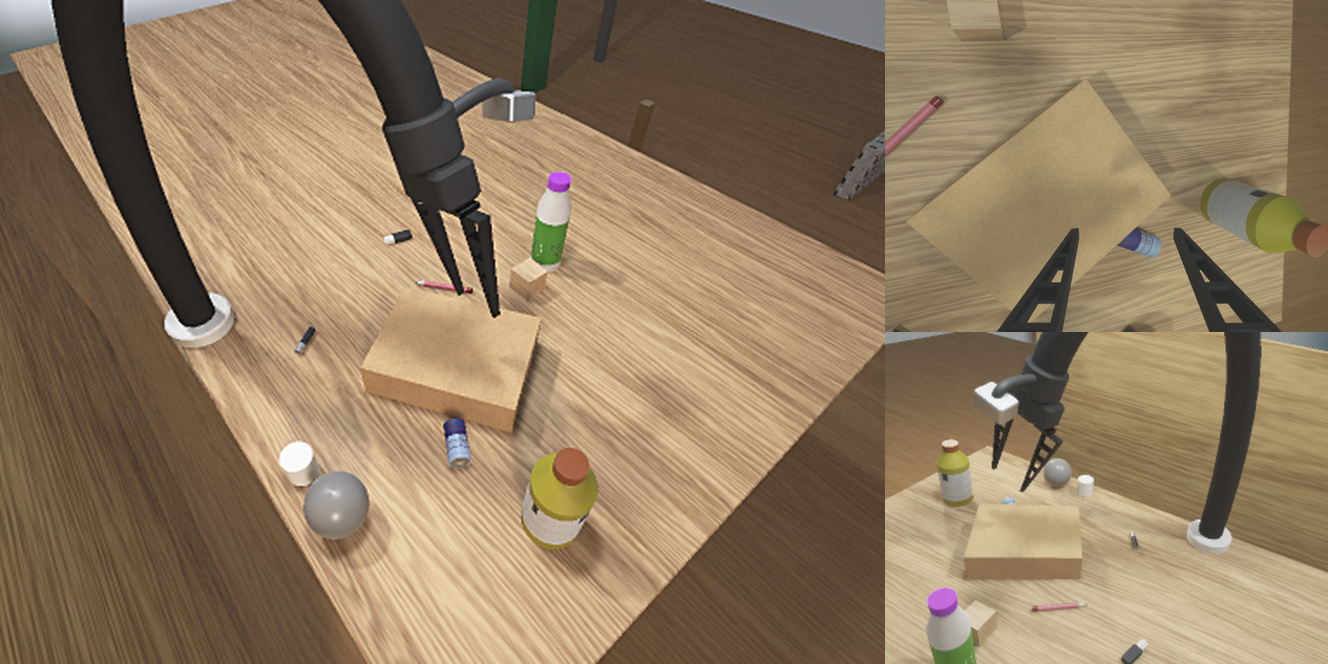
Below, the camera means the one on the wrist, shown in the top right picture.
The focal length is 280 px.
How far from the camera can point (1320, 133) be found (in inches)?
66.18

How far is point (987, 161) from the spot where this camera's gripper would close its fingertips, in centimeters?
13.5

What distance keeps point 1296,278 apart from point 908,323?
2182 millimetres

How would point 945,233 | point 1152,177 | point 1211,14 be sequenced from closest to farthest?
point 945,233 < point 1152,177 < point 1211,14

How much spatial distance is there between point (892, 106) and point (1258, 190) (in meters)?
0.378

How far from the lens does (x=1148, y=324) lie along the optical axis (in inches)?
14.70

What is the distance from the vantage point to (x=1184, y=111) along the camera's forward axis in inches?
13.37

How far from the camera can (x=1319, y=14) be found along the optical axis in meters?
1.540

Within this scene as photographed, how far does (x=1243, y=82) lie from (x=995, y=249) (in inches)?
13.70

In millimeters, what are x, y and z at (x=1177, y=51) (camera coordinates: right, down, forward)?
(82, -133, 325)

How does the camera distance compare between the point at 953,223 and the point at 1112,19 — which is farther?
the point at 1112,19

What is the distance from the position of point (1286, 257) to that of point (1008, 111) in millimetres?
2036

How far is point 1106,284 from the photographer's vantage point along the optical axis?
346 mm

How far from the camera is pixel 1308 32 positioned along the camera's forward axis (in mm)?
1539

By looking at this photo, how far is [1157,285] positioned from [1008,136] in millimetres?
267

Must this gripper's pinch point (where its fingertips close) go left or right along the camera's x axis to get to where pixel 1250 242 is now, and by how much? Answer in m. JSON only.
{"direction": "right", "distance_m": 0.142}

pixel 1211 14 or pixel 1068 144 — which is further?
pixel 1211 14

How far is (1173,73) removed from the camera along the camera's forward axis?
32.8cm

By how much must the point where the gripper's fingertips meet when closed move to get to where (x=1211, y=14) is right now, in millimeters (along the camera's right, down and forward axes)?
(112, -223, 152)

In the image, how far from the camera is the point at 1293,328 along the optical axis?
1.888 metres

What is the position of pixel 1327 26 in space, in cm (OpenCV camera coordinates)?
(125.1, -78.8, 157.0)

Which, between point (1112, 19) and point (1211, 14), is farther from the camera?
point (1211, 14)

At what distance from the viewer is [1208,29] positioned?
332 mm

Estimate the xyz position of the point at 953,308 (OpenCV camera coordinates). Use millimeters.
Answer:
(-164, 152, 297)

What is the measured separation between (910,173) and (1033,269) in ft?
0.490

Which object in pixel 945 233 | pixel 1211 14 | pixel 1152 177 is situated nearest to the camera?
pixel 945 233
